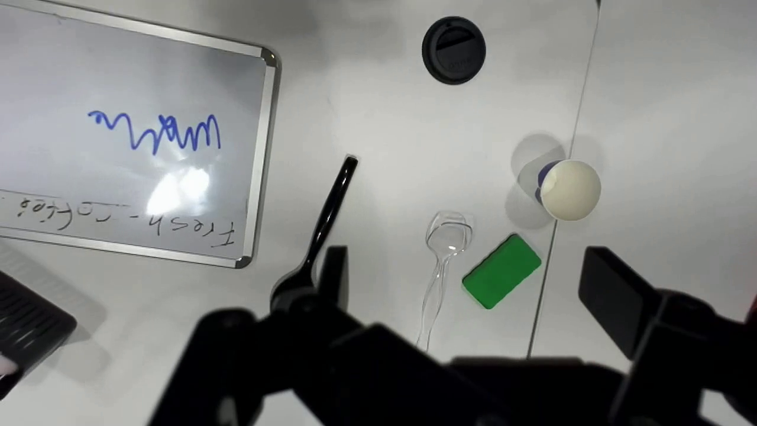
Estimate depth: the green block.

60.2cm

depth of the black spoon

56.8cm

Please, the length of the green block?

10.3cm

